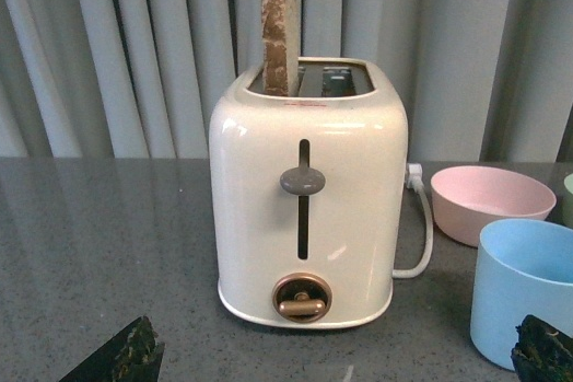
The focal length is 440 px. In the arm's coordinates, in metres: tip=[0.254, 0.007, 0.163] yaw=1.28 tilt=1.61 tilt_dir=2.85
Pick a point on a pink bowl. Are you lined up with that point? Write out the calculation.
Pink bowl: at (472, 196)
Spot straight below the gripper: below the image
Offset right in the image ≈ 0.200 m
Offset up in the image ≈ 0.370 m
Image right, in the arm's axes = (cos(yaw), sin(yaw)) = (cos(1.28), sin(1.28)) = (0.287, 0.958)
Image up, in the arm's axes = (-sin(yaw), cos(yaw)) = (-0.958, 0.287)
Move = offset right × image right + offset up × image up = 0.200 × (0.287, 0.958) + 0.370 × (-0.958, 0.287) = (-0.297, 0.298) m
Goal = tip + move = (0.254, 0.007) + (-0.297, 0.298) = (-0.043, 0.305) m
Distance to move = √((-0.297)² + 0.298²) = 0.421 m
Lined up (within 0.02 m)? 0.421 ≥ 0.02, so no
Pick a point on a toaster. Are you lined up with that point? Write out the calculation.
Toaster: at (307, 166)
Spot straight below the gripper: below the image
Offset right in the image ≈ 0.002 m
Offset up in the image ≈ 0.150 m
Image right, in the arm's axes = (cos(yaw), sin(yaw)) = (cos(1.28), sin(1.28)) = (0.287, 0.958)
Image up, in the arm's axes = (-sin(yaw), cos(yaw)) = (-0.958, 0.287)
Move = offset right × image right + offset up × image up = 0.002 × (0.287, 0.958) + 0.150 × (-0.958, 0.287) = (-0.143, 0.045) m
Goal = tip + move = (0.254, 0.007) + (-0.143, 0.045) = (0.111, 0.052) m
Distance to move = √((-0.143)² + 0.045²) = 0.150 m
Lined up (within 0.02 m)? 0.150 ≥ 0.02, so no
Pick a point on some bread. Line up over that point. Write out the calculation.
Bread: at (279, 13)
Spot straight below the gripper: below the image
Offset right in the image ≈ -0.016 m
Offset up in the image ≈ 0.246 m
Image right, in the arm's axes = (cos(yaw), sin(yaw)) = (cos(1.28), sin(1.28)) = (0.287, 0.958)
Image up, in the arm's axes = (-sin(yaw), cos(yaw)) = (-0.958, 0.287)
Move = offset right × image right + offset up × image up = -0.016 × (0.287, 0.958) + 0.246 × (-0.958, 0.287) = (-0.240, 0.055) m
Goal = tip + move = (0.254, 0.007) + (-0.240, 0.055) = (0.014, 0.062) m
Distance to move = √((-0.240)² + 0.055²) = 0.246 m
Lined up to begin with (within 0.02 m)? 0.246 ≥ 0.02, so no
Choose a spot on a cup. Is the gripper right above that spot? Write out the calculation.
Cup: at (541, 268)
Spot straight below the gripper: below the image
Offset right in the image ≈ 0.168 m
Offset up in the image ≈ 0.174 m
Image right, in the arm's axes = (cos(yaw), sin(yaw)) = (cos(1.28), sin(1.28)) = (0.287, 0.958)
Image up, in the arm's axes = (-sin(yaw), cos(yaw)) = (-0.958, 0.287)
Move = offset right × image right + offset up × image up = 0.168 × (0.287, 0.958) + 0.174 × (-0.958, 0.287) = (-0.118, 0.211) m
Goal = tip + move = (0.254, 0.007) + (-0.118, 0.211) = (0.136, 0.218) m
Distance to move = √((-0.118)² + 0.211²) = 0.242 m
Lined up (within 0.02 m)? 0.242 ≥ 0.02, so no
